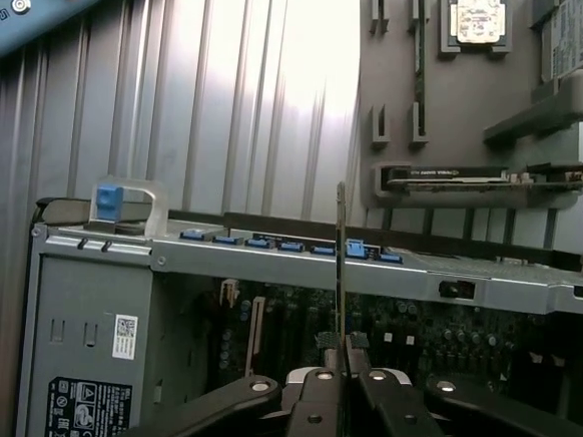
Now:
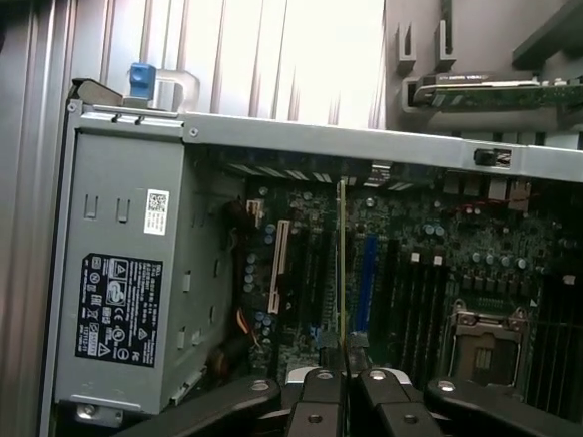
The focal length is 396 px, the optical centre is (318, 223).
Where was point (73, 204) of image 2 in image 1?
[39, 328]
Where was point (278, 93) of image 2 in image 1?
[253, 167]
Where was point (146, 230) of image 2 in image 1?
[115, 354]
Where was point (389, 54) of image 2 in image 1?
[363, 128]
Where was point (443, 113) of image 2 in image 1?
[417, 193]
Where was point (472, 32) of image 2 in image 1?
[445, 111]
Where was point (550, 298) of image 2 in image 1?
[519, 373]
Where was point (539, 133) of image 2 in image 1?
[510, 210]
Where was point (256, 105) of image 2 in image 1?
[231, 179]
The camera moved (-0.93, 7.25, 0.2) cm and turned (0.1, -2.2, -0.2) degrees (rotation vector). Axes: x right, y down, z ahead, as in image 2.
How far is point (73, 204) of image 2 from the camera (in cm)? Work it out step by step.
In image 1: (39, 328)
Lens distortion: small
Without the rotation = (39, 328) rotated by (-0.1, 2.2, 0.2) degrees = (61, 325)
Shift in y = 325 − 204 = 121 px
Pixels from centre = 325 − 223 = 102 px
Depth = (focal length × move down − pixels from centre × move ahead) ÷ shift = (396 × 7.25 − 102 × 0.2) ÷ 121 = (2871 − 20.4) ÷ 121 = 2850.6 ÷ 121 = 23.6 cm
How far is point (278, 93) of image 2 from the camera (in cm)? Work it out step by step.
In image 1: (253, 167)
Lens distortion: small
Without the rotation = (253, 167) rotated by (-0.1, 2.2, 0.2) degrees = (269, 168)
Shift in y = 168 − 93 = 75 px
Pixels from centre = 168 − 223 = -55 px
Depth = (focal length × move down − pixels from centre × move ahead) ÷ shift = (396 × 7.25 − (-55) × 0.2) ÷ 75 = (2871 − (-11)) ÷ 75 = 2882 ÷ 75 = 38.4 cm
